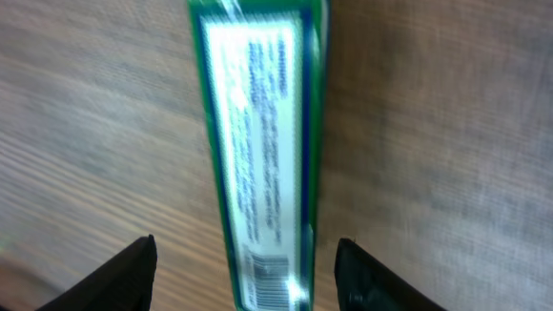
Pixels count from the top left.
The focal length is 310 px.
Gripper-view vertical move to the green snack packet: up
